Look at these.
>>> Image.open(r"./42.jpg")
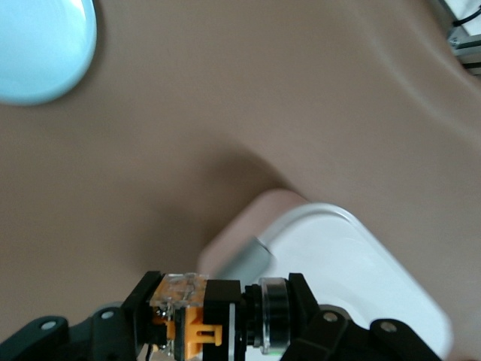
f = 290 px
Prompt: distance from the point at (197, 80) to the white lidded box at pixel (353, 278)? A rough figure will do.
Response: That's roughly 0.31 m.

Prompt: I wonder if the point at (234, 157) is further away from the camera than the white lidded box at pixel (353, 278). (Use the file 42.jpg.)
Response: Yes

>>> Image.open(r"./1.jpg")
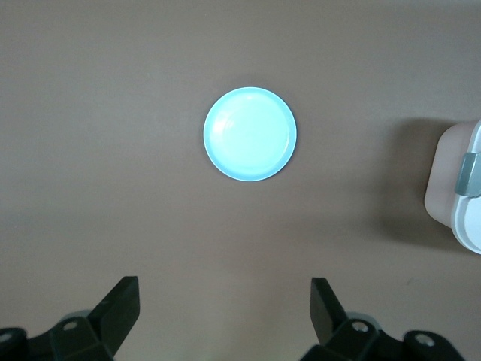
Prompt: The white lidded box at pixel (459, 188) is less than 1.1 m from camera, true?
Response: Yes

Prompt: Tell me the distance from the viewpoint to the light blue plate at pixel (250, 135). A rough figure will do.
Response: Depth: 0.59 m.

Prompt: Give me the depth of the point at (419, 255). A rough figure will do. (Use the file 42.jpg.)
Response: I'd estimate 0.54 m.

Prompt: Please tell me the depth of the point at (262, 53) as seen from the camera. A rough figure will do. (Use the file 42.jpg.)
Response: I'd estimate 0.38 m.

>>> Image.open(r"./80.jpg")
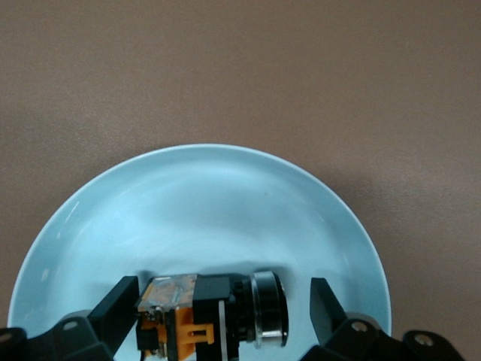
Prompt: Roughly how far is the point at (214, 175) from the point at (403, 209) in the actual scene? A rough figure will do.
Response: About 0.11 m.

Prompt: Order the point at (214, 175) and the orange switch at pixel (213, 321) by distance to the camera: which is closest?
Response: That's the orange switch at pixel (213, 321).

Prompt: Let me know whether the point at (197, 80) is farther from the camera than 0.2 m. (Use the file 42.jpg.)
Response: Yes

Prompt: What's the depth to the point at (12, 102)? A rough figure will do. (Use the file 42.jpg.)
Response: It's about 0.35 m away.

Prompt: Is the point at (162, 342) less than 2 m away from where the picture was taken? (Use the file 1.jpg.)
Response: Yes

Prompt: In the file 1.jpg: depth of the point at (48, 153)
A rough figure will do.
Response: Estimated at 0.63 m.

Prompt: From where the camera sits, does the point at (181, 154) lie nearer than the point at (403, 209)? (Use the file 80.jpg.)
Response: Yes

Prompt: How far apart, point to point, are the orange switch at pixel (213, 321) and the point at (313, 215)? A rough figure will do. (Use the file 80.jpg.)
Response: Roughly 0.07 m.

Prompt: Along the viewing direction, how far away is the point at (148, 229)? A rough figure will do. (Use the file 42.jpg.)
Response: The depth is 0.43 m.

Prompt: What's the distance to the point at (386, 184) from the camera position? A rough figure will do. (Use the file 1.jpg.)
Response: The depth is 0.59 m.

